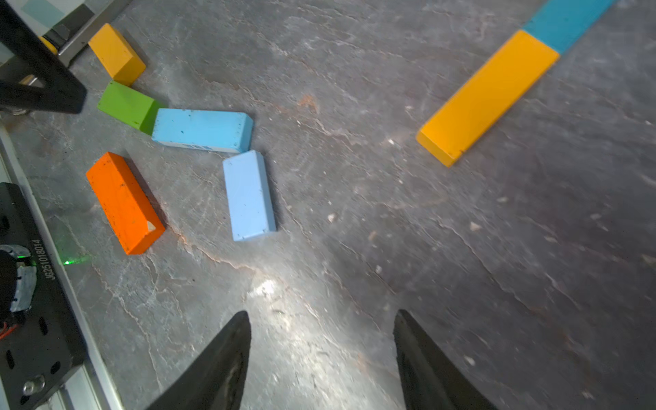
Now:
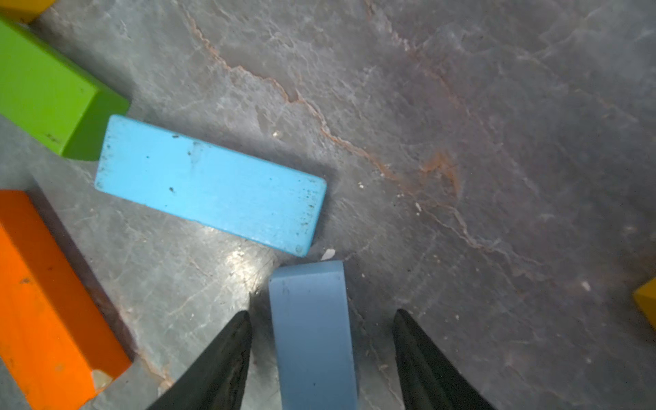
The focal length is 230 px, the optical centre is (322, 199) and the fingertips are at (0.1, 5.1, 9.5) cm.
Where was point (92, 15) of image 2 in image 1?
[153, 77]
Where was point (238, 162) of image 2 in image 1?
[209, 114]
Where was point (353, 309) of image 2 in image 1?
[270, 178]
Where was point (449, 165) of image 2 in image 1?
[311, 99]
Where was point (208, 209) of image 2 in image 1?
[196, 136]
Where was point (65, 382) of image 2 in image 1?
[135, 227]
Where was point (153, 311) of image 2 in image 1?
[176, 201]
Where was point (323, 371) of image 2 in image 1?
[249, 200]
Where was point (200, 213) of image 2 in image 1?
[193, 139]
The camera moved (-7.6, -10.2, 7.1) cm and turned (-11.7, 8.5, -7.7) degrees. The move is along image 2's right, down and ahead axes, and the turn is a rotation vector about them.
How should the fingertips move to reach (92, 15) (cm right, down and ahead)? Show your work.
Match in image 1: (153, 77)
Lens distortion: small, but non-square pixels can throw off triangulation
Depth ≈ 10.3 cm
Right of the camera ≈ -10.4 cm
Down from the camera ≈ -7.7 cm
From the fingertips = (right, down, depth) − fingertips = (-10.4, -7.7, 10.3) − (0.1, 5.1, 9.5) = (-10.5, -12.8, 0.8) cm
Between the fingers? no
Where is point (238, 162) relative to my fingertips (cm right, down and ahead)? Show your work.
Match in image 1: (209, 114)
Lens distortion: small, but non-square pixels can throw off triangulation
Depth ≈ 8.6 cm
Right of the camera = (x − centre x) × depth / focal length = (238 − 322) × 8.6 / 230 = -3.1 cm
Down from the camera = (y − centre y) × depth / focal length = (162 − 199) × 8.6 / 230 = -1.4 cm
From the fingertips = (right, down, depth) − fingertips = (-3.1, -1.4, 8.6) − (0.1, 5.1, 9.5) = (-3.2, -6.5, -0.9) cm
Between the fingers? no
